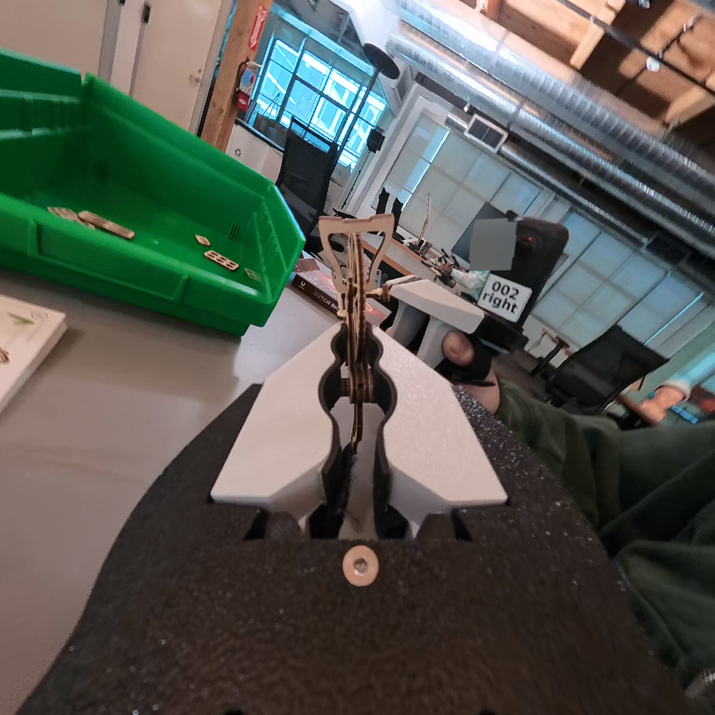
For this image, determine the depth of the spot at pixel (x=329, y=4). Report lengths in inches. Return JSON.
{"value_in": 148.0}
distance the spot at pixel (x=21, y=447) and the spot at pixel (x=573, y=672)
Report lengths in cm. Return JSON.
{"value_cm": 18.8}
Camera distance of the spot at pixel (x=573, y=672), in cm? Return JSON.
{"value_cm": 4.0}
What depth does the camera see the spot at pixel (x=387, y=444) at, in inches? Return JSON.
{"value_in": 3.0}
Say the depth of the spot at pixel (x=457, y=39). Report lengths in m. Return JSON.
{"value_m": 3.607}
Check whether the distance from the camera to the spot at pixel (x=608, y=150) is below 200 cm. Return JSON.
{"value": false}
